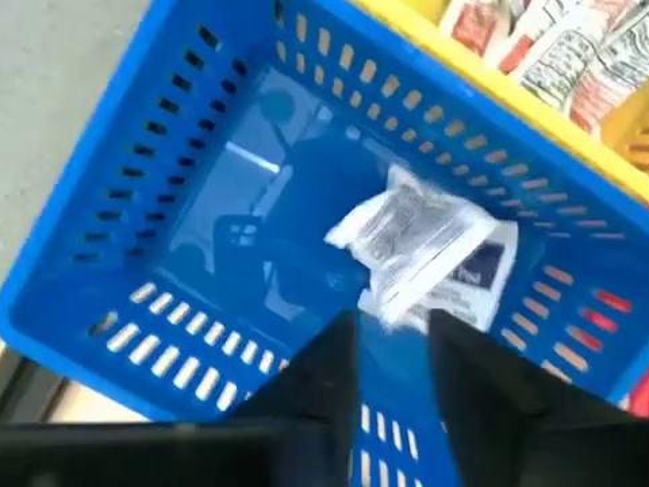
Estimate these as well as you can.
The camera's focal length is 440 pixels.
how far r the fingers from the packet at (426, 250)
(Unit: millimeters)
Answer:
43 mm
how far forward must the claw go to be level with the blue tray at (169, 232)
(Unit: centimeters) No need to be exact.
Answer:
5 cm
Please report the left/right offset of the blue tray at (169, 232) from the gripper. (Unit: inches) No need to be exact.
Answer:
left: 3 in
